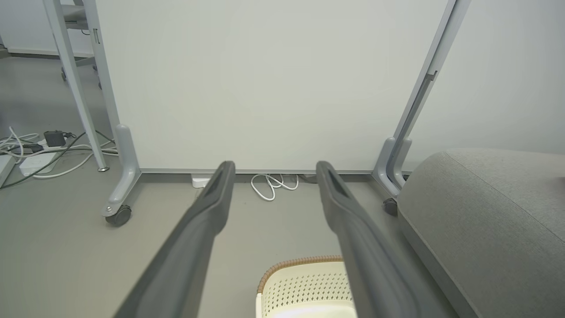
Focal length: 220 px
* **farther target (the spot at pixel column 440, row 15, the basket near column 304, row 283):** spot at pixel column 440, row 15
* **sensor-to-spot at pixel column 482, row 297 distance (cm):** 40
* **estimated depth of the spot at pixel column 144, row 165 (cm):** 74
* **distance from the basket near column 304, row 283 to the spot at pixel column 417, row 222 (cm):** 36
* **nearer item, the spot at pixel column 179, row 51 vs the spot at pixel column 417, row 104:** spot at pixel column 179, row 51
